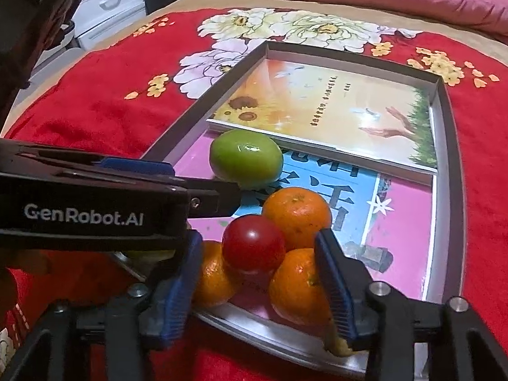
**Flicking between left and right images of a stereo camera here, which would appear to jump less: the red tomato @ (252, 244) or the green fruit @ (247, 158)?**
the green fruit

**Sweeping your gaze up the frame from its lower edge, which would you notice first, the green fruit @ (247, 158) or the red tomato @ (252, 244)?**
the red tomato

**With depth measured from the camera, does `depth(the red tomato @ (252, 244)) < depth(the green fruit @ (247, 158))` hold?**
yes

